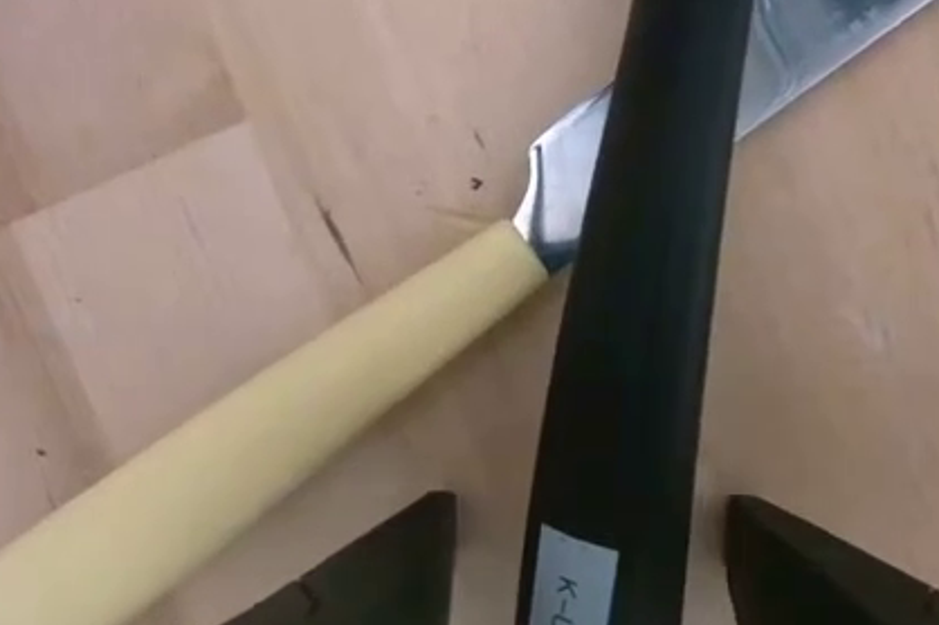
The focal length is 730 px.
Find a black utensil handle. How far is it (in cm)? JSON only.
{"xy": [609, 522], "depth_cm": 7.8}
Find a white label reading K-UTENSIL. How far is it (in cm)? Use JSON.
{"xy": [573, 585], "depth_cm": 7.9}
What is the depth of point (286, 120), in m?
0.10
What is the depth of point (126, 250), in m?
0.10
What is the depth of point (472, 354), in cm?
10.4
